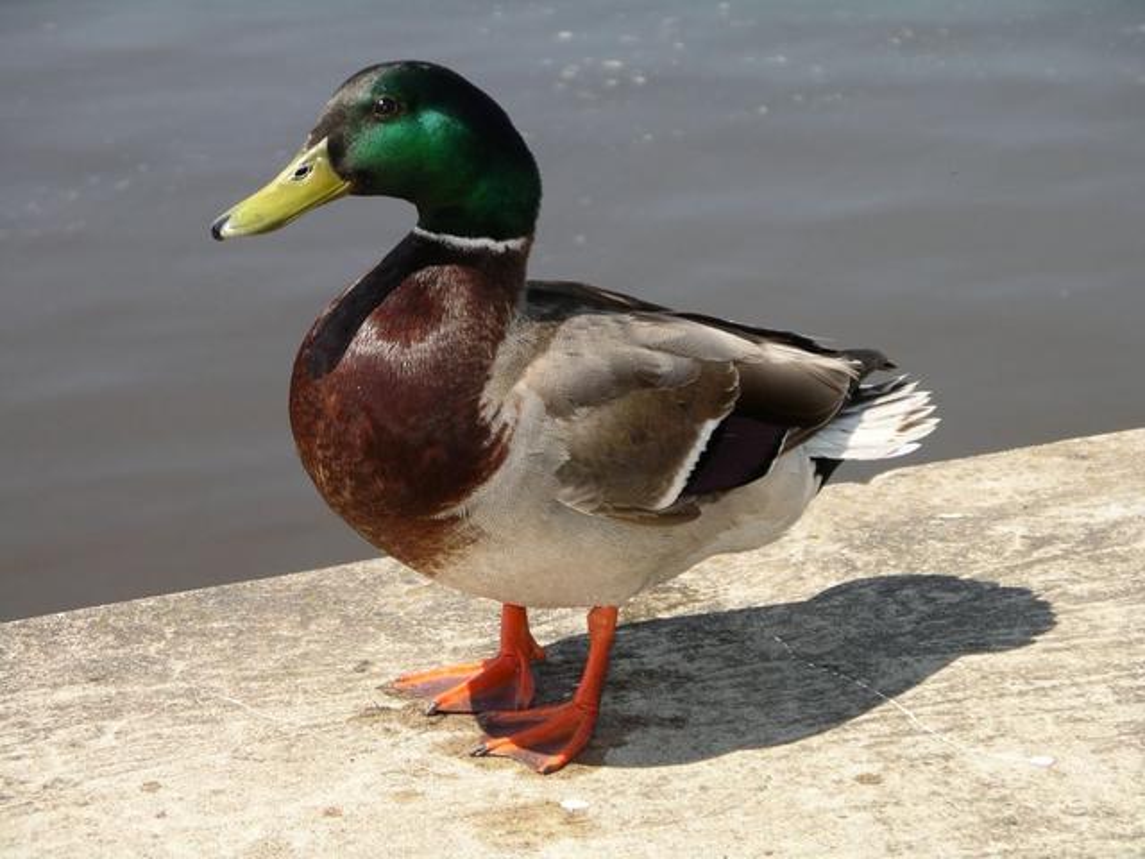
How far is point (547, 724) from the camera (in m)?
1.85
